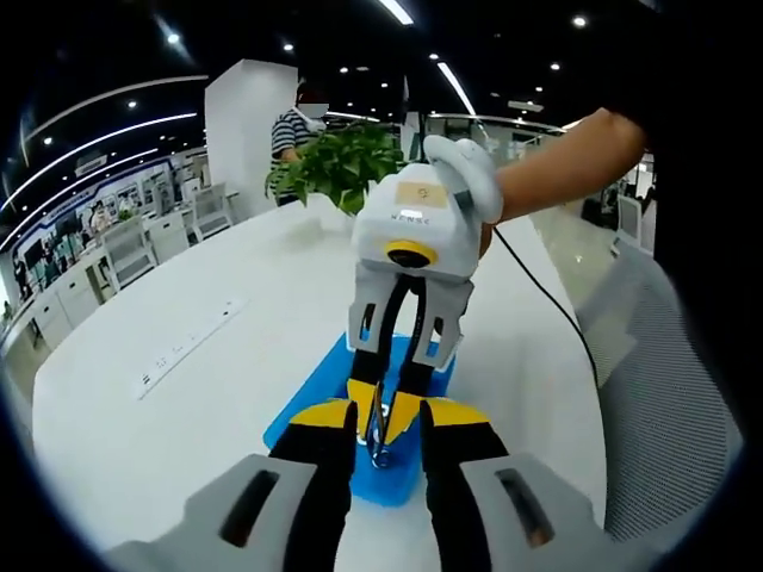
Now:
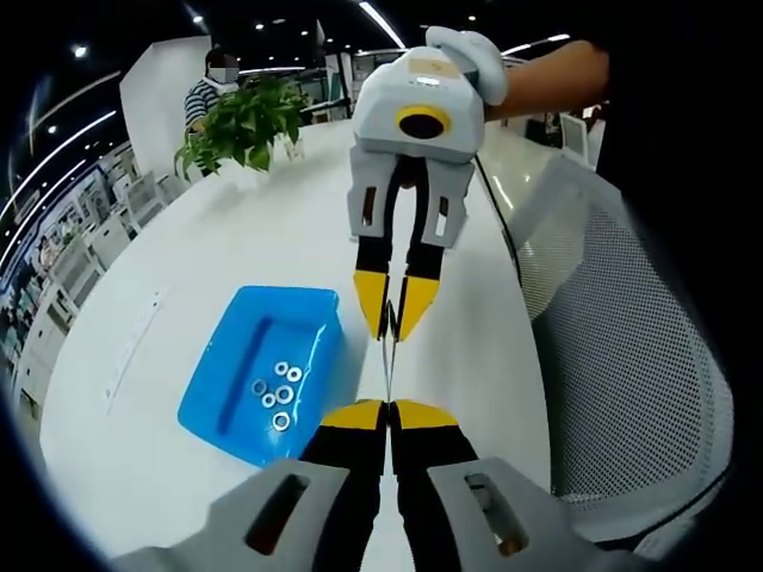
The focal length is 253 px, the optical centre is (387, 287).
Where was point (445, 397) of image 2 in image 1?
[530, 448]
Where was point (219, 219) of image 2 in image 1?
[303, 251]
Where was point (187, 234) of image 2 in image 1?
[266, 255]
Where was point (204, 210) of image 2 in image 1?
[284, 237]
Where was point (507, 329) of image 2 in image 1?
[579, 396]
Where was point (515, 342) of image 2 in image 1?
[585, 407]
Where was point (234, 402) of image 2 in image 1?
hidden
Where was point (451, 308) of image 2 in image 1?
[536, 374]
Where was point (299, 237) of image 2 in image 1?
hidden
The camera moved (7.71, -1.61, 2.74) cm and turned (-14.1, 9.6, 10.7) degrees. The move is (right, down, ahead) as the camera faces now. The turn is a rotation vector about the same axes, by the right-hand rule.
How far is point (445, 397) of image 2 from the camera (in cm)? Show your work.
In image 1: (530, 448)
Lens distortion: too large to triangulate
Estimated depth ≈ 20.6 cm
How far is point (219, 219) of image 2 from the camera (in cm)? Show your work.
In image 1: (303, 251)
Lens distortion: too large to triangulate
Estimated depth ≈ 50.9 cm
